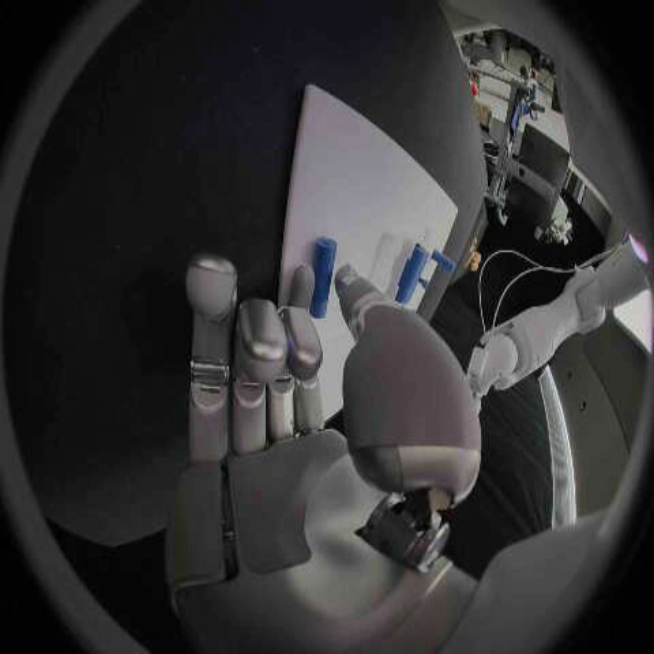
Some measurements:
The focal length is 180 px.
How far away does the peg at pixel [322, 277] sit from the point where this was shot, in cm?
Somewhere near 12.7 cm.
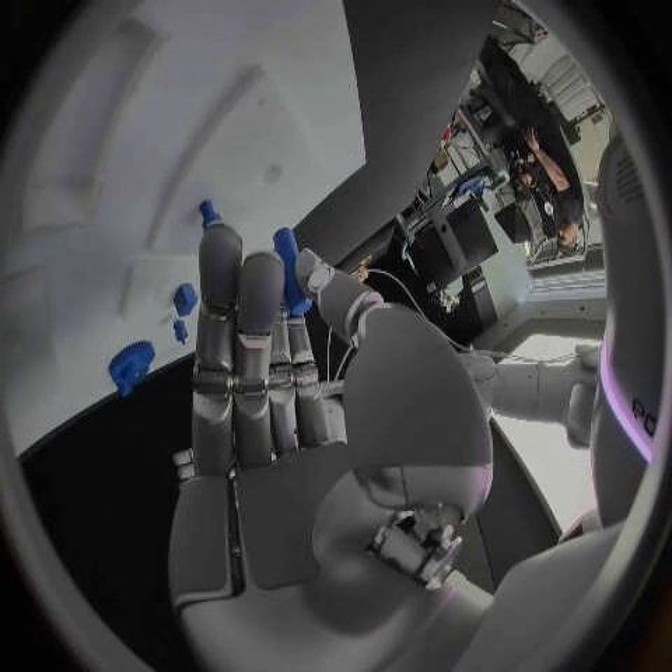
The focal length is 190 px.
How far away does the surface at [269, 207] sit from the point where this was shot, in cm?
Somewhere near 14.9 cm.
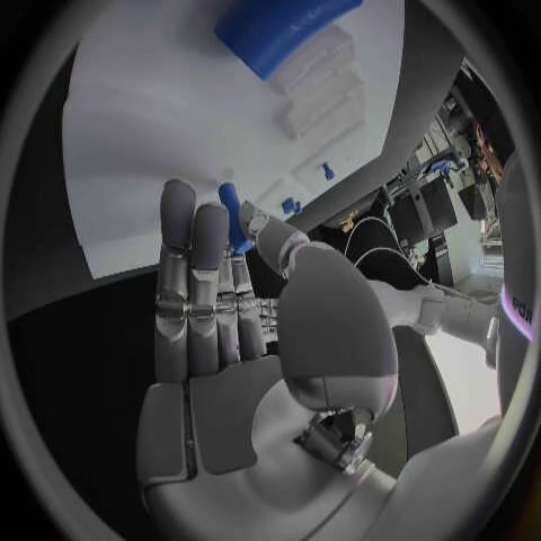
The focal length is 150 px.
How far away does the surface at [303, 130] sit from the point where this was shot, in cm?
Somewhere near 12.1 cm.
